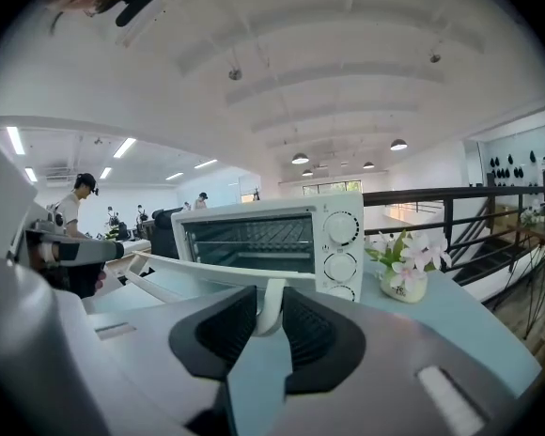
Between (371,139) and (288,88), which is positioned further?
(371,139)

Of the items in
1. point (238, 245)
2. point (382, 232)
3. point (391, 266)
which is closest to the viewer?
point (391, 266)

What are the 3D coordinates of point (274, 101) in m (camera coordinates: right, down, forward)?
(0.056, -2.936, 2.956)

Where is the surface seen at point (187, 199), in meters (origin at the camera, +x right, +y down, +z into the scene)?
(-3.648, -0.788, 5.525)

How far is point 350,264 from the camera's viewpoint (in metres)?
0.197

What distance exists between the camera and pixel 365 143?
443.8 cm

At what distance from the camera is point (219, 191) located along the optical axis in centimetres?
533.5

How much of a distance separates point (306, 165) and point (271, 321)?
6358 mm

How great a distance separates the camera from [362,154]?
15.752 feet

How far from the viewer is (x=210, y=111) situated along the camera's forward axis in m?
2.521

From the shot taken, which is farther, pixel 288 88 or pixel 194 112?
pixel 288 88

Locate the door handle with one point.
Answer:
(209,271)

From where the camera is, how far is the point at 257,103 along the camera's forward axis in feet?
9.824

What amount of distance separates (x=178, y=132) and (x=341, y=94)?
377.4 centimetres

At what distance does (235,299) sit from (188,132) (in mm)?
3022

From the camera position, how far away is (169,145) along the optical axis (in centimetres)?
187.8

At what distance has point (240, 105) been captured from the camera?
116.54 inches

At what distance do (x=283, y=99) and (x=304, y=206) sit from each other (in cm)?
399.7
